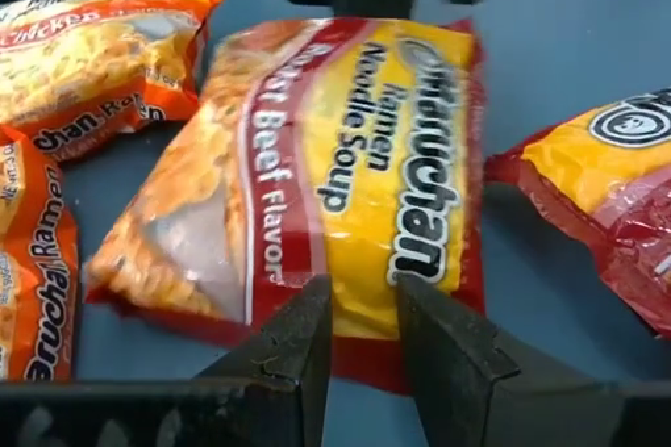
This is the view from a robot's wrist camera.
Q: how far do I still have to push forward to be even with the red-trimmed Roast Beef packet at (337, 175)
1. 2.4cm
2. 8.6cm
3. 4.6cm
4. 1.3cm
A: 4
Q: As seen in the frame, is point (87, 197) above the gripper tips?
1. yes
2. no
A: 1
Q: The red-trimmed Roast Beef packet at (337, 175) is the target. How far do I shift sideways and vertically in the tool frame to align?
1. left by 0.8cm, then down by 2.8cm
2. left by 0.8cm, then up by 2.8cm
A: 2
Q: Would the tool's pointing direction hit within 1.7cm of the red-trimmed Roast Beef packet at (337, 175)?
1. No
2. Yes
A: 1
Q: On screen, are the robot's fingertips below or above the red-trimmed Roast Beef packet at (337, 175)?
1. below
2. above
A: 1
